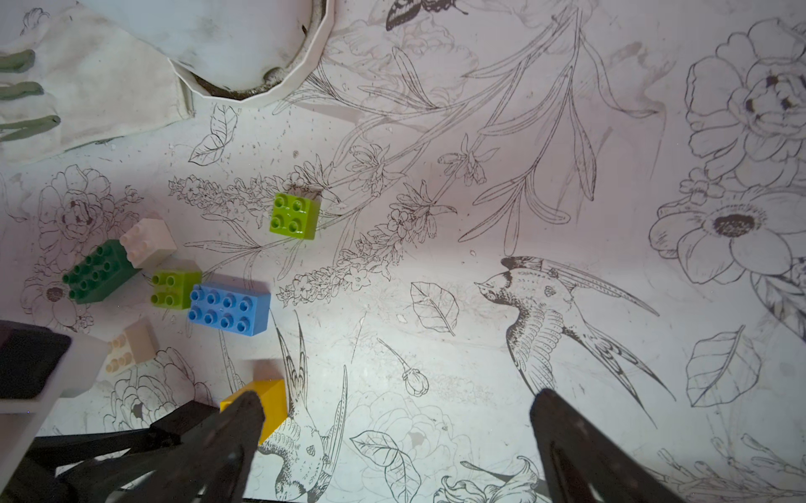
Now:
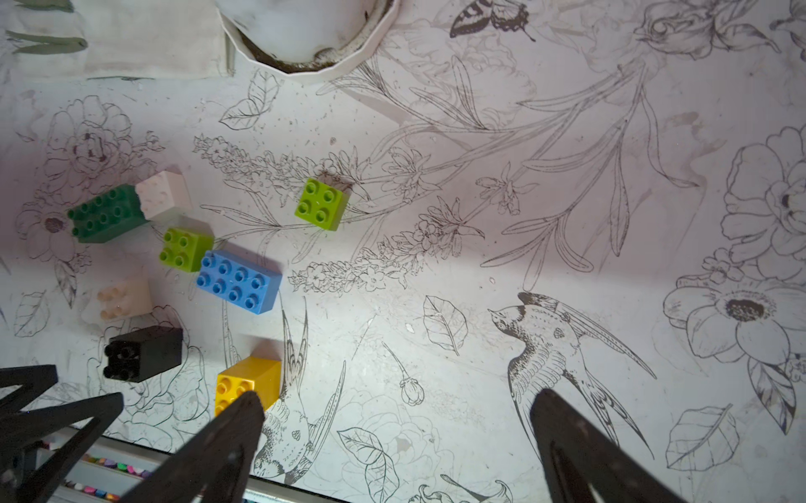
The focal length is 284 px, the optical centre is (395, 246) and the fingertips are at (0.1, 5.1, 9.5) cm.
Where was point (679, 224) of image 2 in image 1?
[647, 154]
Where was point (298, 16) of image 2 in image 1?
[236, 42]
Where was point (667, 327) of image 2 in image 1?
[658, 260]
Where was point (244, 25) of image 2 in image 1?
[190, 64]
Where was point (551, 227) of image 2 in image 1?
[520, 187]
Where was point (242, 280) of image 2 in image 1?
[231, 306]
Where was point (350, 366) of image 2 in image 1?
[351, 370]
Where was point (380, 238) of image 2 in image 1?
[356, 237]
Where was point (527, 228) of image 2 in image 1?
[496, 194]
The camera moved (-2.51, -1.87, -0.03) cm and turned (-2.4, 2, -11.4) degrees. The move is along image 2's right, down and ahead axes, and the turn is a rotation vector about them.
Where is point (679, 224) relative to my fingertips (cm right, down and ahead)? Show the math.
Match in image 1: (647, 154)
Lens distortion: small
Corrected for the turn = (647, 154) rotated by (2.4, -2, 11.4) degrees = (646, 194)
Shift in x = 646 - 679 = -33 px
Pixels from centre = 646 - 395 = 251 px
Depth = (focal length × move right - pixels from centre × move ahead) / shift = (284 × (-2.51) - 251 × (-0.03)) / (-33) = (-712.84 - (-7.53)) / (-33) = -705.31 / (-33) = 21.4 cm
Right of the camera ≈ 21.5 cm
Down from the camera ≈ -1.5 cm
From the fingertips = (right, down, depth) - fingertips = (21.5, -1.5, 21.4) - (0.1, 5.1, 9.5) = (21.4, -6.6, 11.9) cm
Between the fingers? no
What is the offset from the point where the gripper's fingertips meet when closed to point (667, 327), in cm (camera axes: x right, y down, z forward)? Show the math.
Match in image 1: (658, 260)
Lens distortion: small
Corrected for the turn = (658, 260) rotated by (2.4, -2, 11.4) degrees = (633, 297)
Shift in x = 633 - 667 = -34 px
Pixels from centre = 633 - 395 = 238 px
Depth = (focal length × move right - pixels from centre × move ahead) / shift = (284 × (-2.51) - 238 × (-0.03)) / (-34) = (-712.84 - (-7.14)) / (-34) = -705.7 / (-34) = 20.8 cm
Right of the camera ≈ 20.0 cm
Down from the camera ≈ 5.6 cm
From the fingertips = (right, down, depth) - fingertips = (20.0, 5.6, 20.8) - (0.1, 5.1, 9.5) = (19.9, 0.5, 11.3) cm
Between the fingers? no
